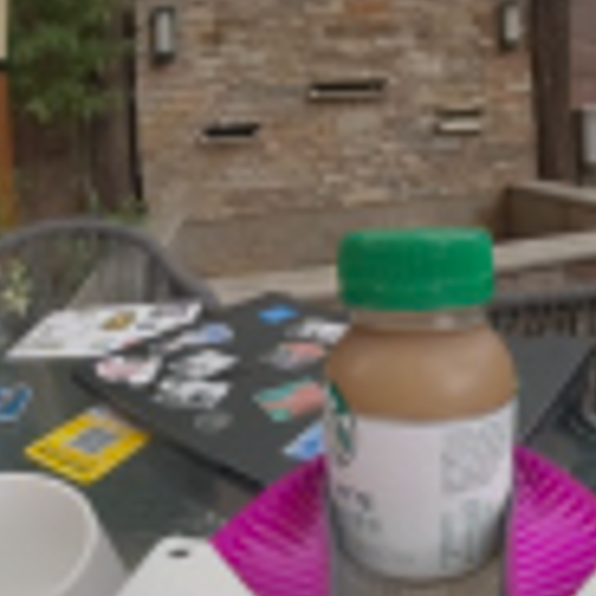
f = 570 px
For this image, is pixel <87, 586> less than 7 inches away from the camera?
Yes
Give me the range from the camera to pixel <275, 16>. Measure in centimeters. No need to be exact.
317 centimeters
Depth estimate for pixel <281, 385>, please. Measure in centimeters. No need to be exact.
39 centimeters
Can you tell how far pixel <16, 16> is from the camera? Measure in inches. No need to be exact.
91 inches
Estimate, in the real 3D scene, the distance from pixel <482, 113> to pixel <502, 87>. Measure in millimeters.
249 millimeters
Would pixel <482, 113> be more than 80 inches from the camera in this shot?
Yes
